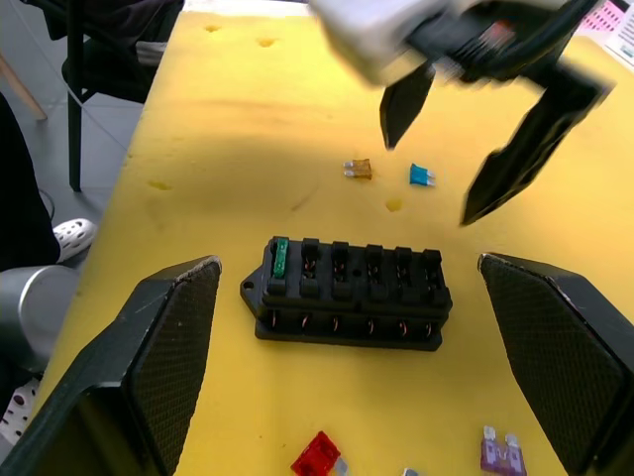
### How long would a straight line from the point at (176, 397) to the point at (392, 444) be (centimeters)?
approx. 13.0 cm

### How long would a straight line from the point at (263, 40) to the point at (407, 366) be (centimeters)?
approx. 36.1 cm

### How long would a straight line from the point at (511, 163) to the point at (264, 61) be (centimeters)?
approx. 27.6 cm

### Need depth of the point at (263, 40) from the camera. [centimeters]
approx. 40.8 cm

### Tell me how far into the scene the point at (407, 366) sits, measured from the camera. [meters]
approx. 0.194 m

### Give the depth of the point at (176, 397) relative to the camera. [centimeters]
approx. 7.1 cm

